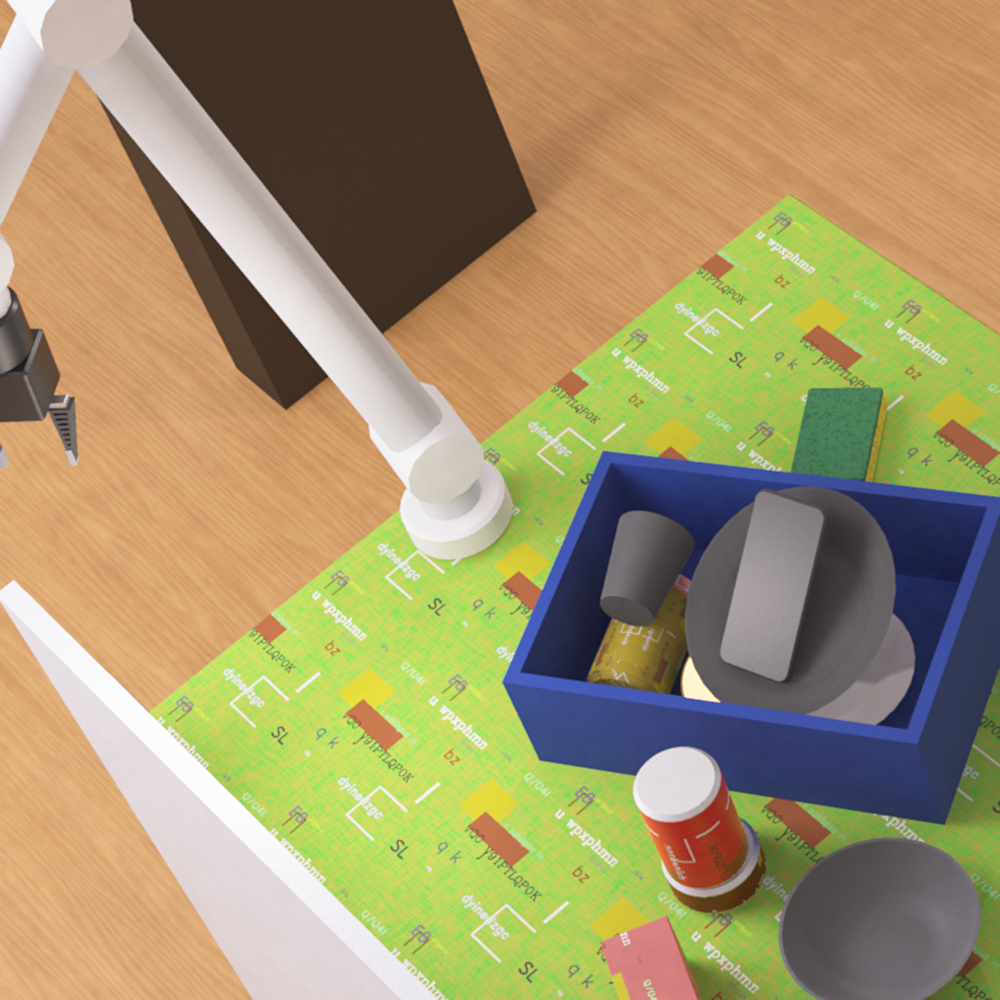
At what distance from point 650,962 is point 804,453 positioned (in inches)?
22.58

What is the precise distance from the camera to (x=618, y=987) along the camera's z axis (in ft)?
9.63

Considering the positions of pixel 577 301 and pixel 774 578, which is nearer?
pixel 774 578

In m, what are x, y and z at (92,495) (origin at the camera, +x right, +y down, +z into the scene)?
(-0.501, -0.006, 4.421)

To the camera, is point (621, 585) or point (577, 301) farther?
point (577, 301)

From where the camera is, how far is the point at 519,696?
311.6cm

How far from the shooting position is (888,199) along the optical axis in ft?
14.29

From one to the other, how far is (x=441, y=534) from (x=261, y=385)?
1121 millimetres

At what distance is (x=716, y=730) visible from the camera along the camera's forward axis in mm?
3041

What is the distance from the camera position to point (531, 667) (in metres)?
3.13

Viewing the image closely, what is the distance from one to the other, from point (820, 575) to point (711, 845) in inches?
10.58

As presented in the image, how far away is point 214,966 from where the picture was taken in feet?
12.84

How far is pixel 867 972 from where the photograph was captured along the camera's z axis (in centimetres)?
295.6

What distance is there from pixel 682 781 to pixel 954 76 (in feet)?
5.68

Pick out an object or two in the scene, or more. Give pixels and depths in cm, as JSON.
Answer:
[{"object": "sponge", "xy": [840, 433], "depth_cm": 330.2}, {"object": "bowl", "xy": [879, 922], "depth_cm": 298.3}]

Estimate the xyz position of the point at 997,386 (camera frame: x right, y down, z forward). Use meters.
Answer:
(0.459, -0.105, 3.319)

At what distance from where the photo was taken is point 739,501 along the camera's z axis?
3207 mm

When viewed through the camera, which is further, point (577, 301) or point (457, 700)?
point (577, 301)
